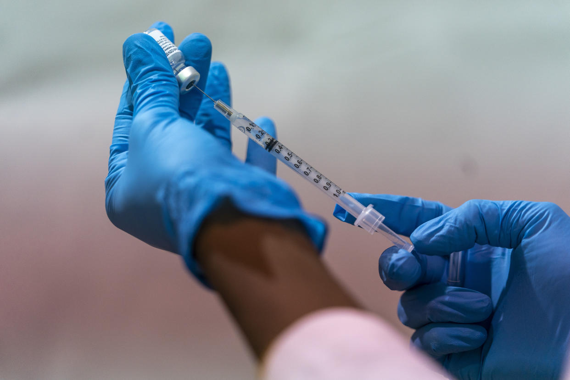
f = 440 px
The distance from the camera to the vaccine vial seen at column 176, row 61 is 0.217 metres.
